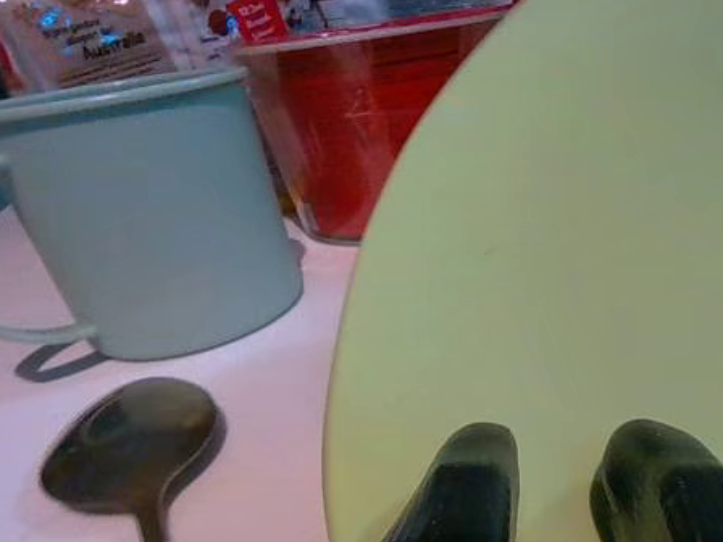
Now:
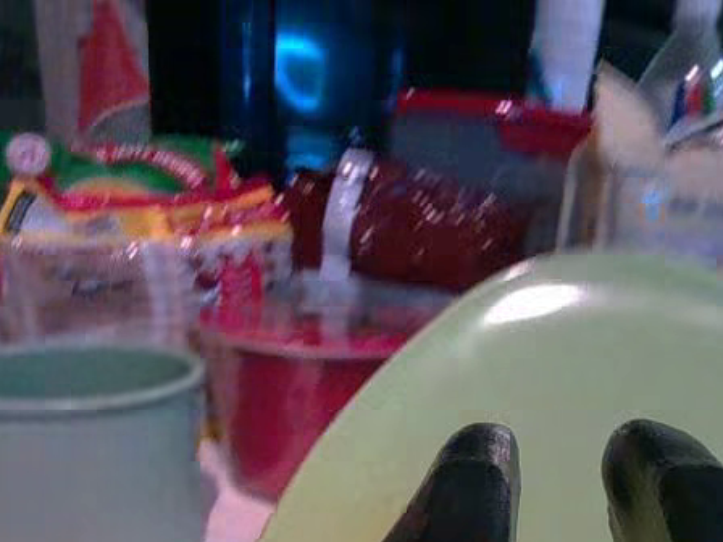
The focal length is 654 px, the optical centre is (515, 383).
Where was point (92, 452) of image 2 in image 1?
[155, 161]
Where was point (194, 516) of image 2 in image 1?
[285, 243]
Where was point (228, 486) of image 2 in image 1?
[312, 243]
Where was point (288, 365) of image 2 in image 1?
[335, 59]
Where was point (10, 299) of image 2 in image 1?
[23, 76]
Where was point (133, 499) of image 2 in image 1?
[215, 217]
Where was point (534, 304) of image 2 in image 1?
out of view
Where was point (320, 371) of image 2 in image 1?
[373, 65]
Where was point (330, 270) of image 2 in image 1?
out of view
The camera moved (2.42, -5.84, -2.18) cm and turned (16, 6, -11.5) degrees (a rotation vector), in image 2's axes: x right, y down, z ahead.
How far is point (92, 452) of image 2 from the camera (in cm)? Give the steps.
Match in image 1: (155, 161)
Lens distortion: small
With the camera's turn undone = (155, 161) rotated by (-16, -6, 11.5) degrees = (124, 271)
Parallax in y = 271 - 452 = -181 px
Pixels from centre = 271 - 383 = -112 px
Depth = (focal length * move down - pixels from centre * move ahead) / parallax = (654 * (-5.84) - (-112) * (-2.18)) / (-181) = (-3819.36 - 244.16) / (-181) = -4063.52 / (-181) = 22.5 cm
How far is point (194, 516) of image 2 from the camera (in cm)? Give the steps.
Match in image 1: (285, 243)
Lens distortion: small
With the camera's turn undone = (285, 243) rotated by (-16, -6, 11.5) degrees = (228, 375)
Parallax in y = 375 - 516 = -141 px
Pixels from centre = 375 - 383 = -8 px
Depth = (focal length * move down - pixels from centre * move ahead) / parallax = (654 * (-5.84) - (-8) * (-2.18)) / (-141) = (-3819.36 - 17.44) / (-141) = -3836.8 / (-141) = 27.2 cm
